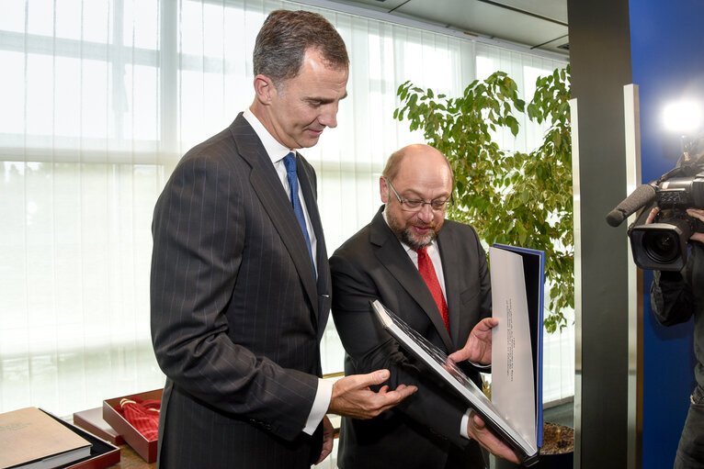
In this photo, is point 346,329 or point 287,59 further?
point 346,329

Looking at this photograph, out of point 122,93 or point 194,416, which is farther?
point 122,93

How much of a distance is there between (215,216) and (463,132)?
202cm

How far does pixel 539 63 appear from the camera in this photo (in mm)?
5168

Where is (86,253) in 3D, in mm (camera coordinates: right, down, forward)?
(-1578, 115, 3111)

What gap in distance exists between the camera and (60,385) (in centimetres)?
306

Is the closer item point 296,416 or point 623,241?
point 296,416

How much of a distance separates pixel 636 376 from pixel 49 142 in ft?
10.4

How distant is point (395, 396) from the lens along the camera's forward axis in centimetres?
115

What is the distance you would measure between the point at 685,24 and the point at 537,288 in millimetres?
1366

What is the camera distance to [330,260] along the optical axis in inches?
64.0

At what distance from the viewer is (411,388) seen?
3.92 feet

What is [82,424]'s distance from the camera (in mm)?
1691

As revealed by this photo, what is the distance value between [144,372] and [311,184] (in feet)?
8.06

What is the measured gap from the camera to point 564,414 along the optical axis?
15.2ft

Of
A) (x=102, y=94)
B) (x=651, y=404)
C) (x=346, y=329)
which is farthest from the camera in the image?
(x=102, y=94)

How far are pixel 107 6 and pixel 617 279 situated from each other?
311 centimetres

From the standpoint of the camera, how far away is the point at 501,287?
116 cm

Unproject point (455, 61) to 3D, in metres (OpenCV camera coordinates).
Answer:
(0.92, -1.53, 4.64)

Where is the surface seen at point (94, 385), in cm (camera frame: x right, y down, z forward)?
(-155, 91, 315)

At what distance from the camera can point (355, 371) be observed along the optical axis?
162cm

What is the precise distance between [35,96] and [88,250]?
2.99ft

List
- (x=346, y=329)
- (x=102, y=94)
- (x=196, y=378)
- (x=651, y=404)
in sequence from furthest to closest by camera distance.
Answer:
1. (x=102, y=94)
2. (x=651, y=404)
3. (x=346, y=329)
4. (x=196, y=378)
